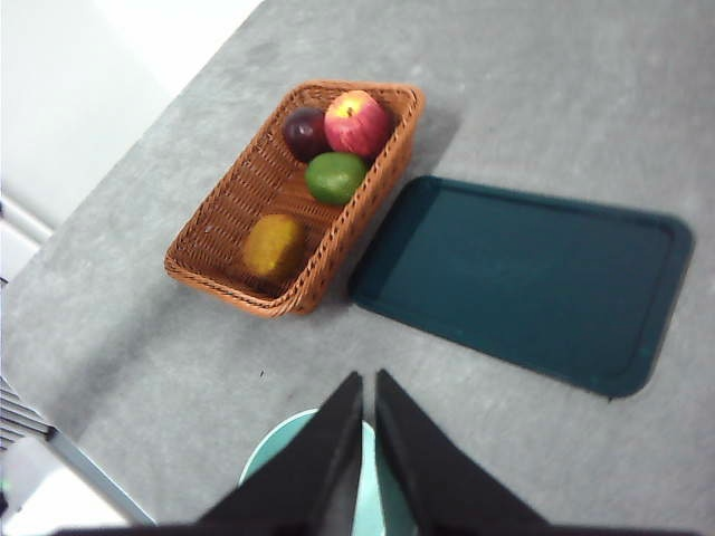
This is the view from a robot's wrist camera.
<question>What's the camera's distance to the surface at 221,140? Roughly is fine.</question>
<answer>~29 in</answer>
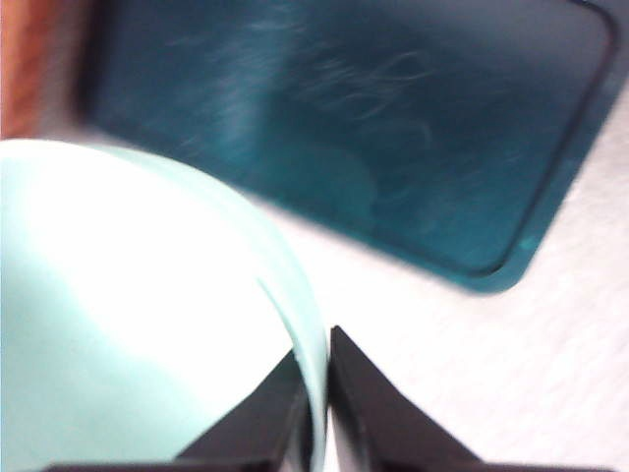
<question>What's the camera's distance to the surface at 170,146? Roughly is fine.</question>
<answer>~10 in</answer>
